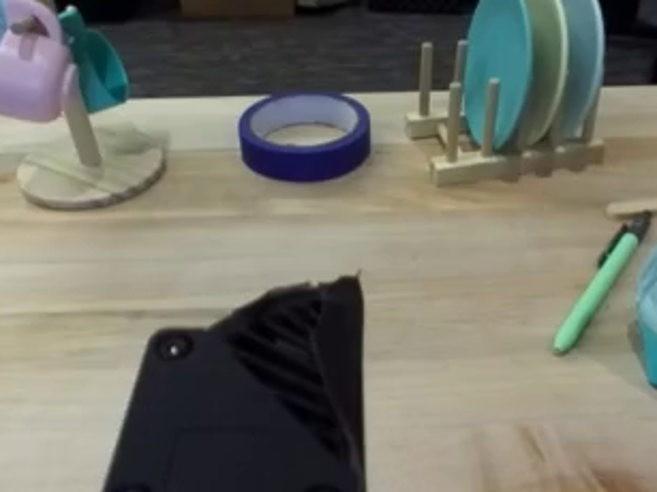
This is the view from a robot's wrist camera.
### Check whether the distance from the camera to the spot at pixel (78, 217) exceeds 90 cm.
nope

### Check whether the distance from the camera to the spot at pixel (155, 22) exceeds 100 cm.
yep

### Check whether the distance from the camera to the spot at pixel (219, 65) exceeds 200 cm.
yep

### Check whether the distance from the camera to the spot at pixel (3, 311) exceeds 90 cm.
nope

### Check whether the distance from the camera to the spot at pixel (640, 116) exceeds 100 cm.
nope

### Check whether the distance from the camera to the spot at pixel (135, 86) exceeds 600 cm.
nope

